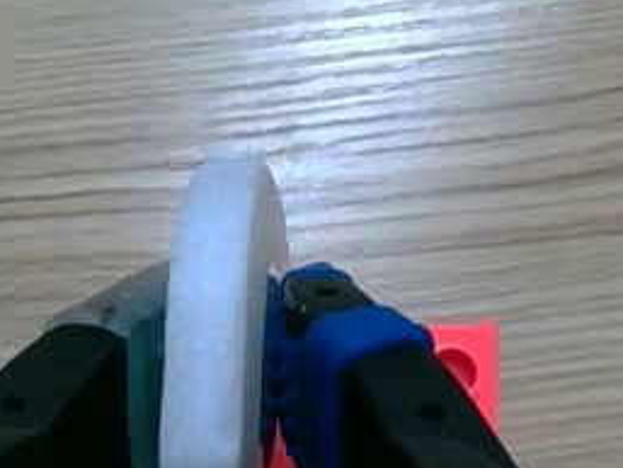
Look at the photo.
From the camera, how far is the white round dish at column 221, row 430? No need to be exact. Maybe 9cm.
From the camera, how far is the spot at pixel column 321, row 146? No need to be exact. Maybe 19cm.
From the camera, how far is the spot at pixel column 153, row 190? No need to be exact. Maybe 19cm.
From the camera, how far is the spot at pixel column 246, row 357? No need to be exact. Maybe 9cm.
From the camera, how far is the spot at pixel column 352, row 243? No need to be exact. Maybe 19cm.
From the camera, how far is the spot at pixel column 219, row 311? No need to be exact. Maybe 10cm.
